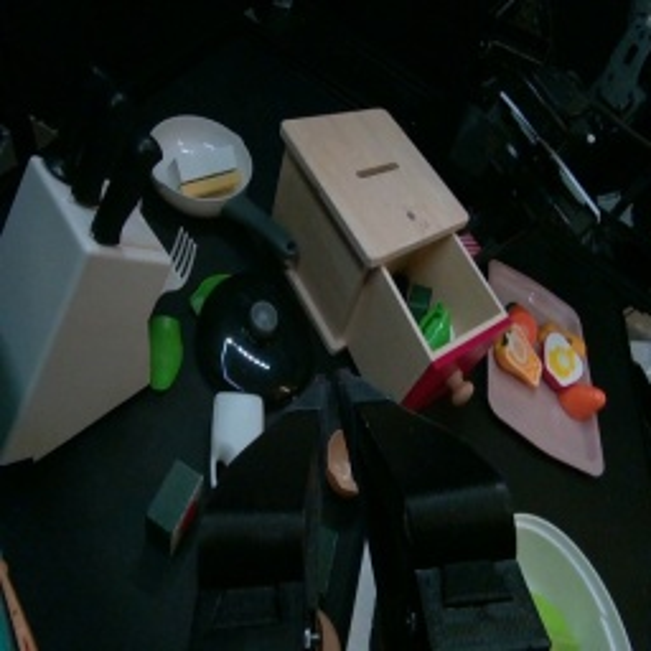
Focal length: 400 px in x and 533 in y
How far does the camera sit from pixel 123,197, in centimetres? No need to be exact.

I'd estimate 25 centimetres.

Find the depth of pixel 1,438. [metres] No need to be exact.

About 0.29 metres from the camera.

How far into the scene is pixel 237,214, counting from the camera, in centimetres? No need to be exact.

Close to 49 centimetres.

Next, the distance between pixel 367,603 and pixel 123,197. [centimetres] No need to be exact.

Approximately 31 centimetres.

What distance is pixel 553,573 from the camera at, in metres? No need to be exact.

Estimated at 0.40 metres.

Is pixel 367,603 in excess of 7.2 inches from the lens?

Yes.

